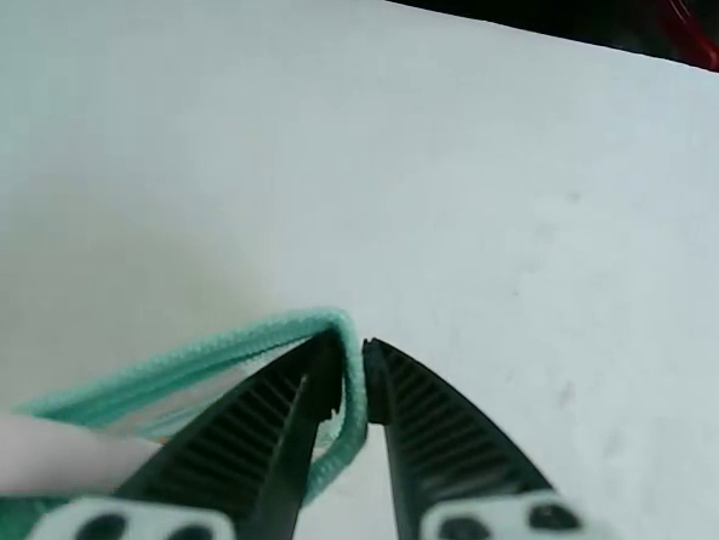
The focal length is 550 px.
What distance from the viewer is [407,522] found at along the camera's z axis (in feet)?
0.27

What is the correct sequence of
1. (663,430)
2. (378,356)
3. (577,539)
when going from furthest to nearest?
(663,430)
(378,356)
(577,539)

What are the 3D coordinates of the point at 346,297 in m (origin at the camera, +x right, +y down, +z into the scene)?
(-0.007, 0.015, 0.291)

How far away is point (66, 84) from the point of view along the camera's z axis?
0.31 metres

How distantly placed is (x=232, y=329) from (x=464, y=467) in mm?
214

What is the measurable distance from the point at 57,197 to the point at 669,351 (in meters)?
0.33

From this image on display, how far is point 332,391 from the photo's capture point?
0.13 m

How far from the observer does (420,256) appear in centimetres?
29.6

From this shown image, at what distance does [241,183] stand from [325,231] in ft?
0.18

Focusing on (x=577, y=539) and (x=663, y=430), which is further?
(x=663, y=430)

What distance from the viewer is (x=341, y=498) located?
26.0 cm

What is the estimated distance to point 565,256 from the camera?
0.965 feet

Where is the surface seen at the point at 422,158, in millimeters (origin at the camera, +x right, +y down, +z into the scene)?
(35, -62, 304)

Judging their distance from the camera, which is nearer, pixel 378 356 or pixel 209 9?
pixel 378 356

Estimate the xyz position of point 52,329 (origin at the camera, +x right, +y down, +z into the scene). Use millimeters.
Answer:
(-159, 31, 285)

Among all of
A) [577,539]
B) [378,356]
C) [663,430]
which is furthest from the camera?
[663,430]

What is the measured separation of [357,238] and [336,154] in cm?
4.9

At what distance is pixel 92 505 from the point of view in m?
0.08

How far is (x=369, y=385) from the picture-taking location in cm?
12.6

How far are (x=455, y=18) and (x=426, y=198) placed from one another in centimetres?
10.8

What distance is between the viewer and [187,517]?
76 mm

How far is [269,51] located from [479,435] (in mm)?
277

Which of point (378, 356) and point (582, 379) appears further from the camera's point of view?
point (582, 379)
